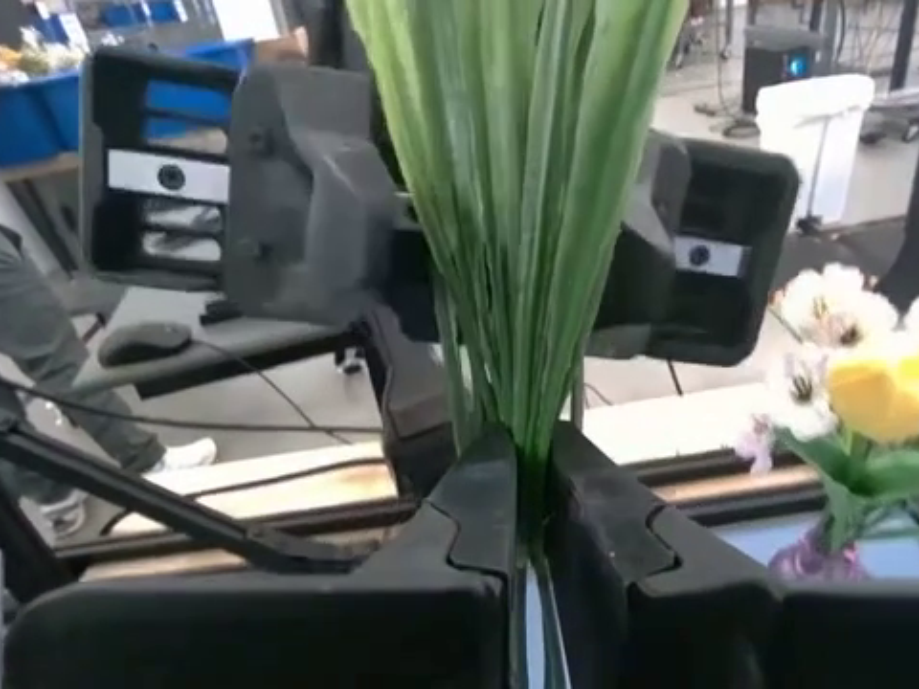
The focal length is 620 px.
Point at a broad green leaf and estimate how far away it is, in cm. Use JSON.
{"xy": [910, 471], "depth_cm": 23.1}
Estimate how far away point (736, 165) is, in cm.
16.1
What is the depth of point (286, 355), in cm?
82.5
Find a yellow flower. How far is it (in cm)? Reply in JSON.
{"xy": [896, 379], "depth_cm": 18.5}
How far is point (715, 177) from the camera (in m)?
0.161
